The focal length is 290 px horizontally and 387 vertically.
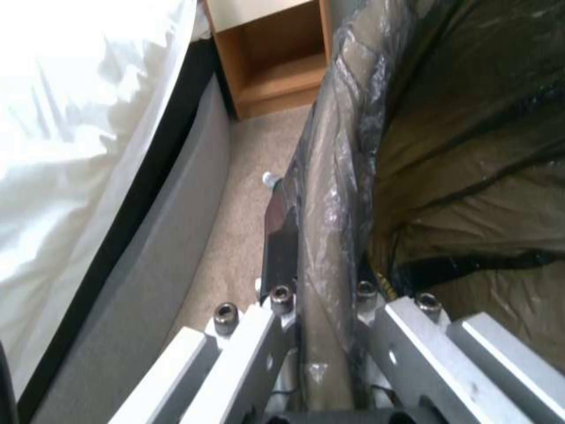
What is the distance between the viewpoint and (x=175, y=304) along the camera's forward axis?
0.674 m

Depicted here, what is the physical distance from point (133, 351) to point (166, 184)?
273 millimetres

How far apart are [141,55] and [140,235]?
263 millimetres

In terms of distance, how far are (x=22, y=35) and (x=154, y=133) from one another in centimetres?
21.8

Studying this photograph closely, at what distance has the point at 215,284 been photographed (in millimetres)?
706

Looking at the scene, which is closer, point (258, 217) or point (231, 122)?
point (258, 217)

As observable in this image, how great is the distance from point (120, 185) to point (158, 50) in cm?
22.8

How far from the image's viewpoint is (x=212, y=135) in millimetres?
826

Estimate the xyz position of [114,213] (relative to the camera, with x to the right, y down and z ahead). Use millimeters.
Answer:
(-290, 0, 493)

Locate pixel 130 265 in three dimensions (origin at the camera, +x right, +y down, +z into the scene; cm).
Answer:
(-29.1, 7.5, 54.8)

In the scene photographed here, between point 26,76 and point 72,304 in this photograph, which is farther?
point 72,304

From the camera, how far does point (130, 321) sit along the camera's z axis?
55.4cm

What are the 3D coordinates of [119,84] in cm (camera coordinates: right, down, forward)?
(-28.8, -17.1, 50.3)

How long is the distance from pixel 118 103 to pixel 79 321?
28.3 centimetres

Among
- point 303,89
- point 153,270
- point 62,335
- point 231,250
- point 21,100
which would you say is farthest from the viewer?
point 303,89

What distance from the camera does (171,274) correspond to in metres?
0.654

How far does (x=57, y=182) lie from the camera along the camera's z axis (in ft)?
1.315

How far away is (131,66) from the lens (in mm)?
525

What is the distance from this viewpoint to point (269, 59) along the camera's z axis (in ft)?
4.005

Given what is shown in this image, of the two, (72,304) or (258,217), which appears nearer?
(72,304)

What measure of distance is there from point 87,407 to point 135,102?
41.0cm

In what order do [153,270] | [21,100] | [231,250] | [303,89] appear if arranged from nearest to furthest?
[21,100] < [153,270] < [231,250] < [303,89]

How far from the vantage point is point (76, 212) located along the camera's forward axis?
425mm
